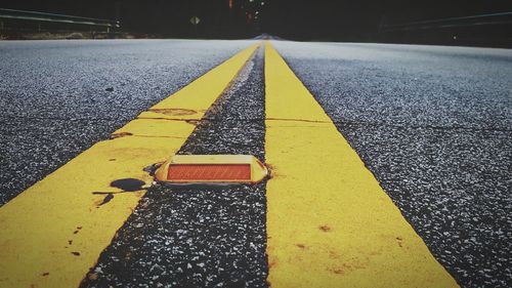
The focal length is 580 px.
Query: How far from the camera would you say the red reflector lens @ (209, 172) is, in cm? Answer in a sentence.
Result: The z-distance from the camera to the red reflector lens @ (209, 172) is 59.3 cm.
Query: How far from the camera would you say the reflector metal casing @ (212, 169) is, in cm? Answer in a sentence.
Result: The z-distance from the camera to the reflector metal casing @ (212, 169) is 59.6 cm.
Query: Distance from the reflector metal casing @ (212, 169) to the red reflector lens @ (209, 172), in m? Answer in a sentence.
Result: The estimated distance from the reflector metal casing @ (212, 169) to the red reflector lens @ (209, 172) is 0.005 m.
